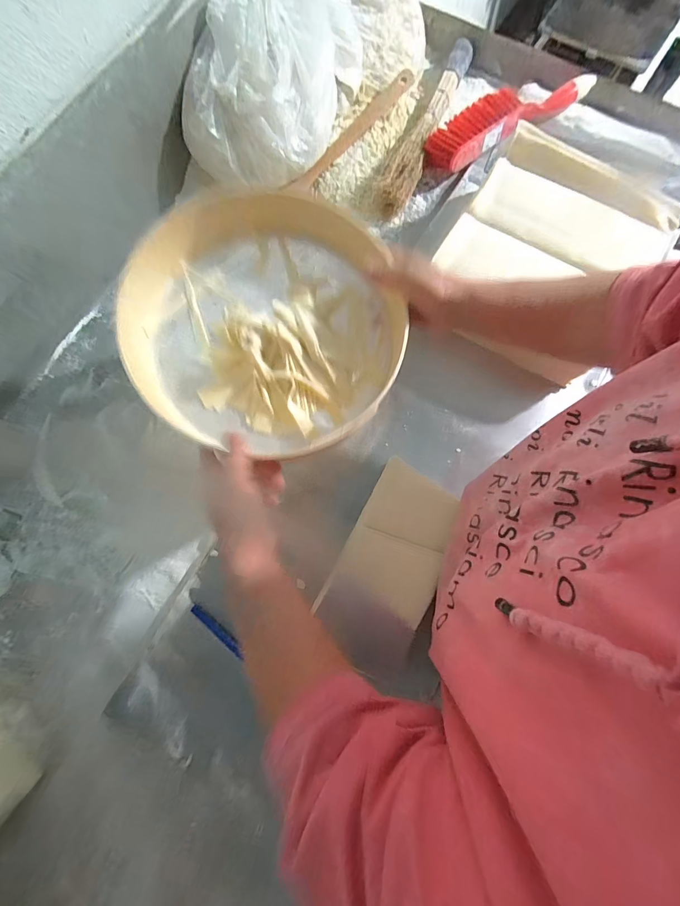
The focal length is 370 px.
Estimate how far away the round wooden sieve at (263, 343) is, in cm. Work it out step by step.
Opposite edges: (114, 327), (410, 327)
Real span across the view: about 34.0 cm
Span in the image = 410 - 114 = 296 px
Depth = focal length * real span / span in the image = 370 * 34.0 / 296 = 42.5 cm
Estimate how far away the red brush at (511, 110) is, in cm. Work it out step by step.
Opposite edges: (426, 169), (593, 74)
Real span across the view: about 32.3 cm
Span in the image = sqrt((593 - 426)^2 + (169 - 74)^2) = 192 px
Depth = focal length * real span / span in the image = 370 * 32.3 / 192 = 62.2 cm
